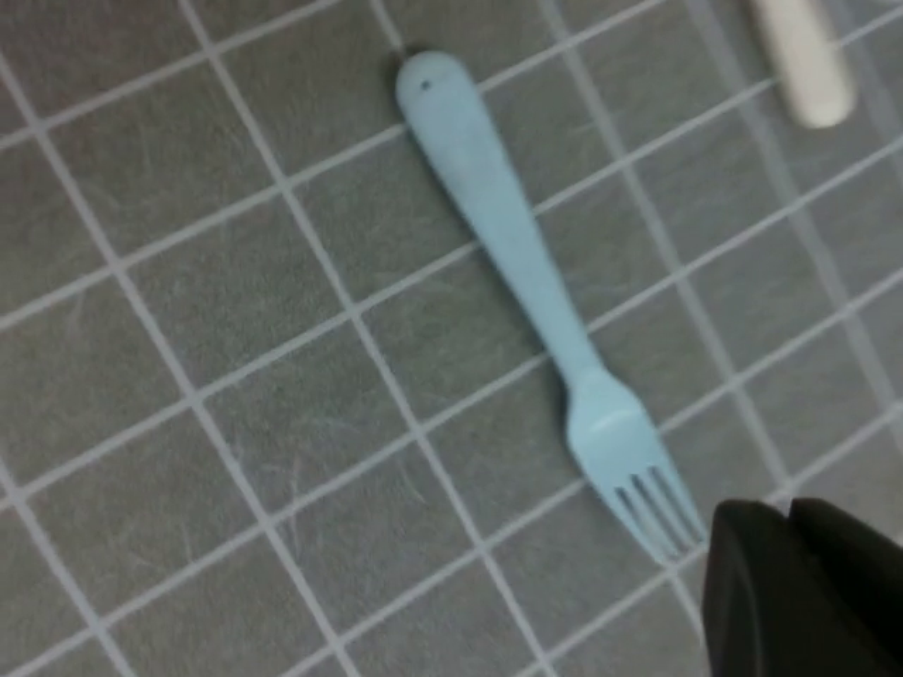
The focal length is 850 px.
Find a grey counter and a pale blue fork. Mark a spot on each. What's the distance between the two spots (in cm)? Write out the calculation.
Grey counter: pixel (185, 353), depth ≈ 24.1 cm
Pale blue fork: pixel (545, 303), depth ≈ 26.9 cm
Gap across the image ≈ 10.6 cm
Depth gap = 26.9 − 24.1 = 2.8 cm
Distance = √(gap across the image² + depth gap²) = √(10.6² + 2.8²) = 11.0 cm
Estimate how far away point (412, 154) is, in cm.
26.3
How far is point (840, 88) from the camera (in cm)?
29.5
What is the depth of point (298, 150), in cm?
25.2
